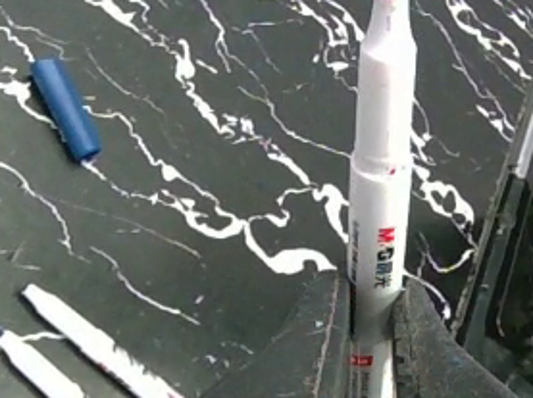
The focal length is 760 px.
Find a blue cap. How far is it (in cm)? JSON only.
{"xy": [50, 74], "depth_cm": 29.7}
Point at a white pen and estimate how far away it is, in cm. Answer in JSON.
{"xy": [380, 189], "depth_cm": 12.0}
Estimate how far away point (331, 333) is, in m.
0.11
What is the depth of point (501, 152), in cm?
51.0
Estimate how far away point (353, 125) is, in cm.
42.0
